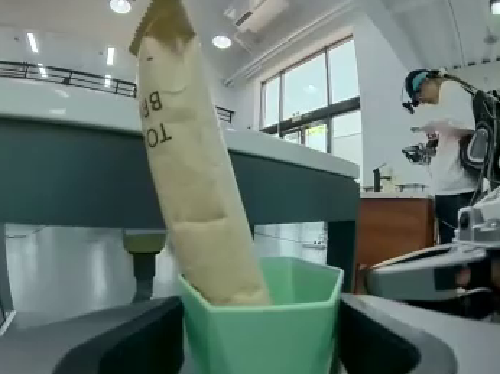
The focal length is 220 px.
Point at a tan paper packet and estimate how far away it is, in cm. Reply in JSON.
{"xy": [190, 171], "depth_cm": 8.9}
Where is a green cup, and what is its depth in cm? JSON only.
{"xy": [260, 367], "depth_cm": 7.9}
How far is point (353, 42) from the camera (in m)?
4.413
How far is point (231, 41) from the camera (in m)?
5.537
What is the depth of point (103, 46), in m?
4.455
